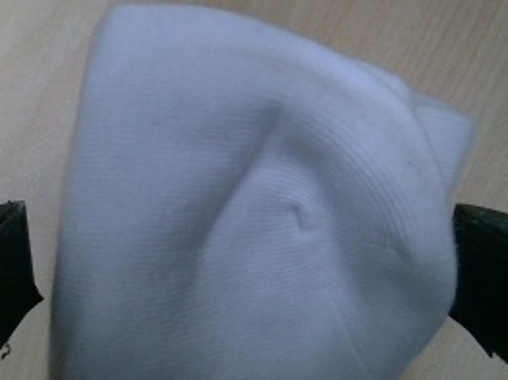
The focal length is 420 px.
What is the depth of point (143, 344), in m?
0.079
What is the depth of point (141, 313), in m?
0.078
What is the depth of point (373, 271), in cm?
7.3
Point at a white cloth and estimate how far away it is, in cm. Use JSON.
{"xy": [255, 286], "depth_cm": 7.8}
